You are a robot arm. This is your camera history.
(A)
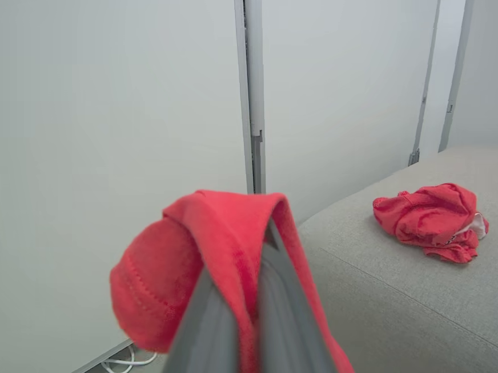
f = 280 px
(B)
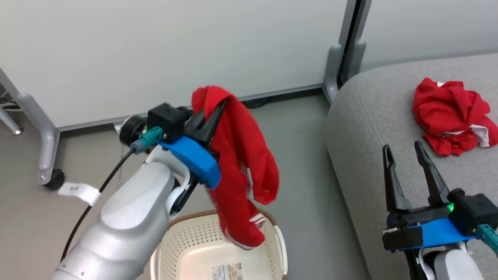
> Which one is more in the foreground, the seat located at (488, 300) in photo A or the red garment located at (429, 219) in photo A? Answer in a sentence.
The seat located at (488, 300) in photo A and the red garment located at (429, 219) in photo A differ in depth, and the closer of them is the seat.
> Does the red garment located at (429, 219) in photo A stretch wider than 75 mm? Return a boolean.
True
